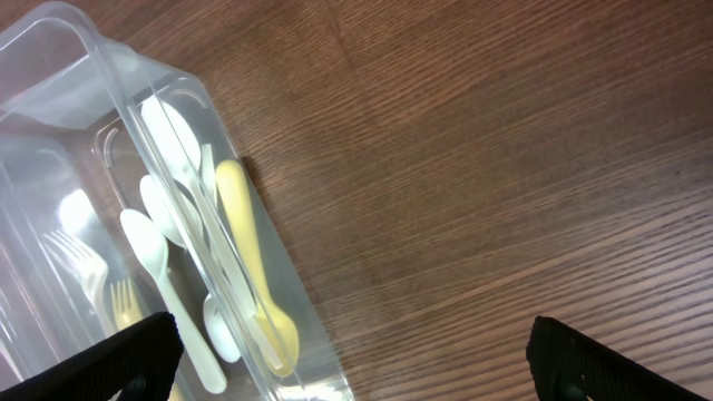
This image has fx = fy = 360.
What's the spacing between the jaw tips and the white spoon at (147, 241)? (Unit: m) A rough figure will do. Answer: approx. 0.23 meters
Tell me the along-axis distance from the gripper's tips to the yellow spoon at (231, 178). (Unit: m) A rough figure will do. Answer: approx. 0.16 meters
My fingers vs the yellow spoon at (231, 178): how far apart, left to right? (Unit: m) A rough figure will do. Answer: left: 0.08 meters
